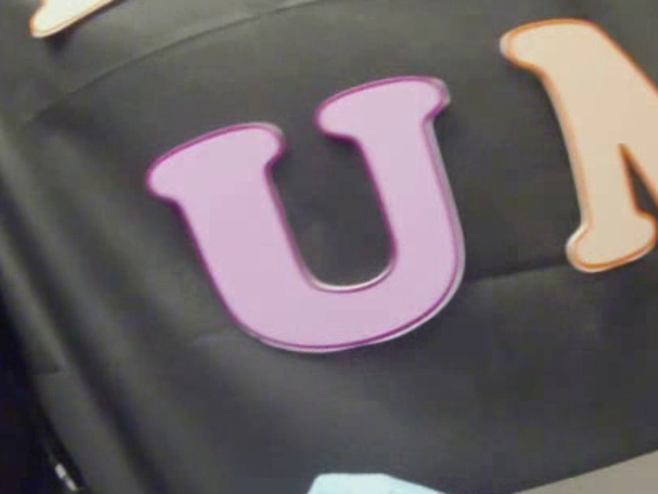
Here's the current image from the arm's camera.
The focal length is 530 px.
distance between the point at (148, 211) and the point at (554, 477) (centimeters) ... 54.8
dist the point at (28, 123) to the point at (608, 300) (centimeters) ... 62.7
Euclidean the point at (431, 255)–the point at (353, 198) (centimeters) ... 9.1
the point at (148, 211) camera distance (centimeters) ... 49.4
